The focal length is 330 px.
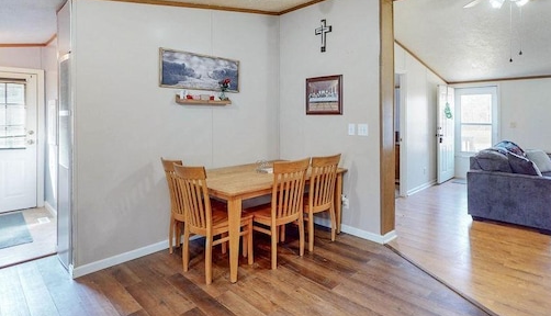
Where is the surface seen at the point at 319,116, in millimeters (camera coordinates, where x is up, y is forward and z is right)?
(464, 3717, 498)

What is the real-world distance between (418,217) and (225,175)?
2.59m

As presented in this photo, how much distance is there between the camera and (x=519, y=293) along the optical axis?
7.87 feet

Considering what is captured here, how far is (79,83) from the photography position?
269 cm

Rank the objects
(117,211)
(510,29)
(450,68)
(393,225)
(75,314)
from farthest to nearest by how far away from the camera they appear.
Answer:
(450,68)
(510,29)
(393,225)
(117,211)
(75,314)

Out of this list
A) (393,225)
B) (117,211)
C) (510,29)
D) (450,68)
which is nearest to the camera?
(117,211)

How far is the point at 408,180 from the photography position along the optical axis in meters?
5.48

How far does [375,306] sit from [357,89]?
6.63 ft

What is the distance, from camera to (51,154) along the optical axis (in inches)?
182

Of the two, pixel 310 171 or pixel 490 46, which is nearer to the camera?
pixel 310 171

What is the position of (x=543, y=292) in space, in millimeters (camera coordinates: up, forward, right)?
(-958, 2413, 1920)

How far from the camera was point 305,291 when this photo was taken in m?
2.49

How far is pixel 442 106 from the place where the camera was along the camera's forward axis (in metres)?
6.24

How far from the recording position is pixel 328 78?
3574mm

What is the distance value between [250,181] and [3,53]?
13.5ft

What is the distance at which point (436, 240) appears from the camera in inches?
136

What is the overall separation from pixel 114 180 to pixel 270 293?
64.7 inches

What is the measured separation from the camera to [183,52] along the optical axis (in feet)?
10.6

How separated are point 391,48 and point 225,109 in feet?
5.93

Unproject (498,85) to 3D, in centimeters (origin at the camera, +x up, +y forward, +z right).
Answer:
(140, 630, 428)

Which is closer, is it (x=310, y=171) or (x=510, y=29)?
(x=310, y=171)

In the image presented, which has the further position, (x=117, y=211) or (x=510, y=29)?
(x=510, y=29)

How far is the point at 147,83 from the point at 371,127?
2.16 metres
